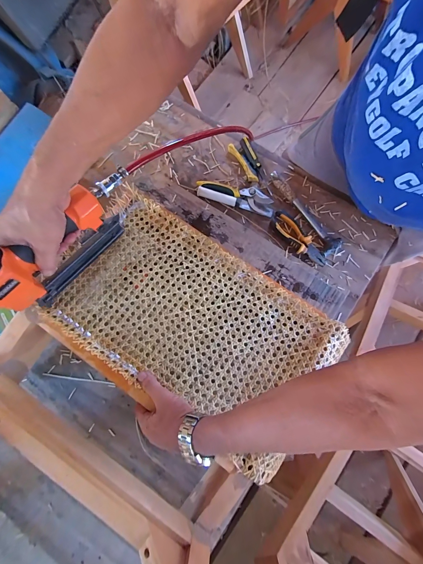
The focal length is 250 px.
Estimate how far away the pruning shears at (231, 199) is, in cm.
59.9
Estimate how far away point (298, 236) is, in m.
0.568
